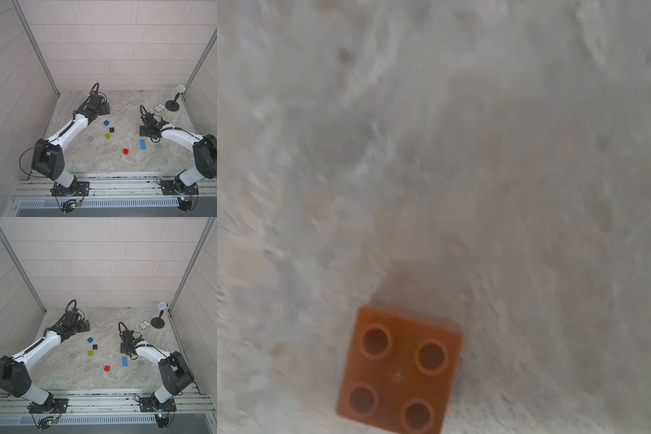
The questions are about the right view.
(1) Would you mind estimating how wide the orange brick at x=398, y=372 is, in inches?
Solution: The real-world width of the orange brick at x=398, y=372 is close to 1.3 inches.
